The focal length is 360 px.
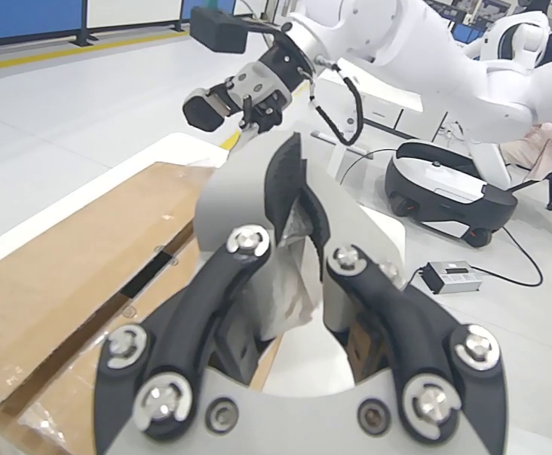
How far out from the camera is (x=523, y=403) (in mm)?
1381

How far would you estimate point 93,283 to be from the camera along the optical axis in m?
0.29

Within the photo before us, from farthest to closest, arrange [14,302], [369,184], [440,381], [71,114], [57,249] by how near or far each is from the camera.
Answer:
[369,184] → [71,114] → [57,249] → [14,302] → [440,381]

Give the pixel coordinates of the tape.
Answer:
[291,248]

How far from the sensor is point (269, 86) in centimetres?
38.7

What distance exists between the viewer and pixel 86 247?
0.32 m

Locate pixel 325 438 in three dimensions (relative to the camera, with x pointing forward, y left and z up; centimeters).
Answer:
(6.2, -0.8, -3.3)

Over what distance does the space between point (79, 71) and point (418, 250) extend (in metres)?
2.44

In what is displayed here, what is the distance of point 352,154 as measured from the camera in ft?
8.40

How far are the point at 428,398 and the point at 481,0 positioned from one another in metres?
6.87

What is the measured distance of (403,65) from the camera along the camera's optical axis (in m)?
0.44

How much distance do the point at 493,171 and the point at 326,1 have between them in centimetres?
186.5

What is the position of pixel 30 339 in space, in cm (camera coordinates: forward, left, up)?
(24.8, 15.7, -7.1)

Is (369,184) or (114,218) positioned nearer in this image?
(114,218)

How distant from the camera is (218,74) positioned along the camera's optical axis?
9.939 ft

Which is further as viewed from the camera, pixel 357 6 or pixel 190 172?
pixel 190 172

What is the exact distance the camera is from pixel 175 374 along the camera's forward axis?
0.07m

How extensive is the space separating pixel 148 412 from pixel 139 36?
154.36 inches
